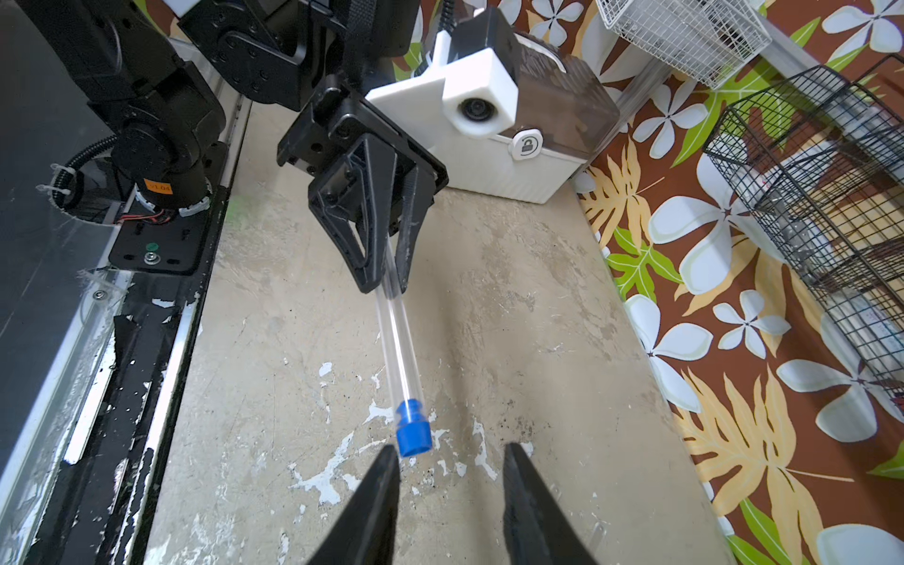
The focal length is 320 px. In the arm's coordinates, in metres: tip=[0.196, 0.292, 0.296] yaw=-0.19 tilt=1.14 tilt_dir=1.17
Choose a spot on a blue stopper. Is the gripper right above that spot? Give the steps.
Blue stopper: pixel (413, 427)
Spot straight below the gripper: (328, 508)
Offset right in the picture ≈ 0.000 m
Offset up in the picture ≈ 0.017 m
Picture right, in the arm's axes = (cos(yaw), sin(yaw)) = (cos(-0.19), sin(-0.19)) = (0.982, -0.189)
Picture up, in the arm's axes = (-sin(yaw), cos(yaw)) = (0.189, 0.982)
Move = offset right · picture right + offset up · picture up = 0.000 · (0.982, -0.189) + 0.017 · (0.189, 0.982) = (0.003, 0.017) m
New position = tip + move = (0.196, 0.292) + (0.003, 0.017) = (0.199, 0.309) m
Length of the move = √(0.003² + 0.017²) = 0.017 m
Lined up (within 0.02 m)? 0.017 < 0.02, so yes
